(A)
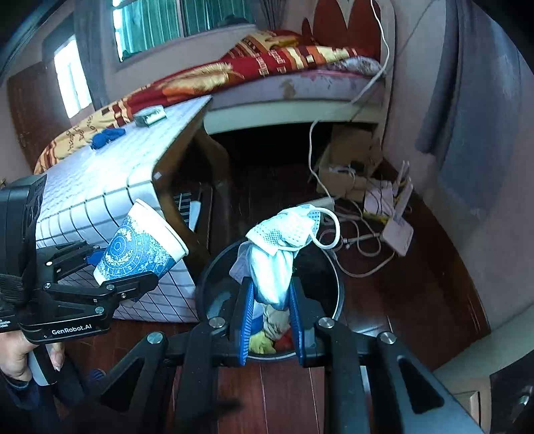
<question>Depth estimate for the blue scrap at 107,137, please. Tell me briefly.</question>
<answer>0.394 m, roughly.</answer>
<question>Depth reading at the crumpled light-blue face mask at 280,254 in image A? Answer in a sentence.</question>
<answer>The crumpled light-blue face mask at 280,254 in image A sits about 0.114 m away.</answer>
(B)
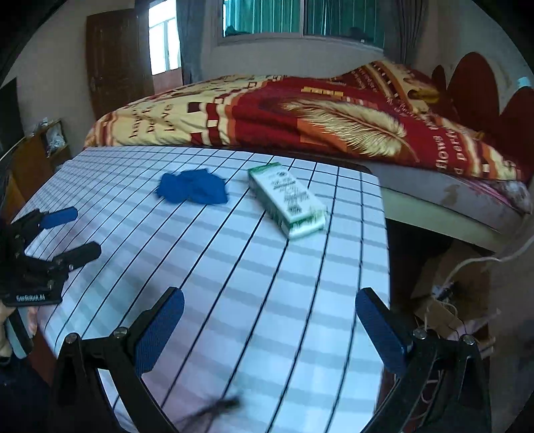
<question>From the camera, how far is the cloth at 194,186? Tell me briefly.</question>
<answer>Looks like 0.289 m.</answer>
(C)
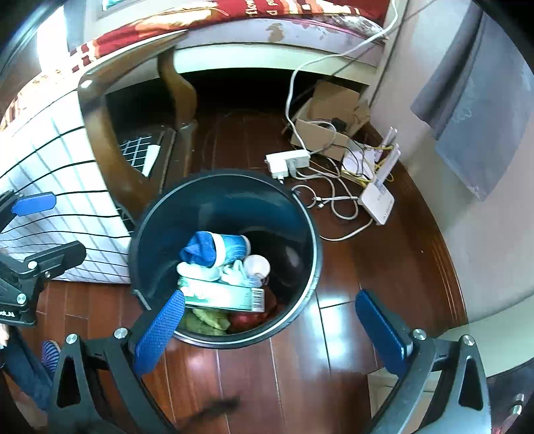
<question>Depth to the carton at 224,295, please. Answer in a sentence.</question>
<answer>It's about 0.277 m away.</answer>
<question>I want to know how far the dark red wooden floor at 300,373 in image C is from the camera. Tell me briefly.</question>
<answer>Around 0.359 m.</answer>
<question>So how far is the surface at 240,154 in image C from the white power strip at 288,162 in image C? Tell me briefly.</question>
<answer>About 0.183 m.</answer>
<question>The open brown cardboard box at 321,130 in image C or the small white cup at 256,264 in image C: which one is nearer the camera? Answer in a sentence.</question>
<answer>It looks like the small white cup is nearer.</answer>
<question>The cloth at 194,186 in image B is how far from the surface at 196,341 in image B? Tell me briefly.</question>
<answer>Straight line: 0.215 m.</answer>
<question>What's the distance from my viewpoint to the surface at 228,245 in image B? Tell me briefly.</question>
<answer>Around 0.246 m.</answer>
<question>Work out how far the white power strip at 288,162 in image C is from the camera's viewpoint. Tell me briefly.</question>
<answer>Estimated at 0.593 m.</answer>
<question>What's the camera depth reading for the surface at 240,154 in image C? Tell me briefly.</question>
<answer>0.669 m from the camera.</answer>
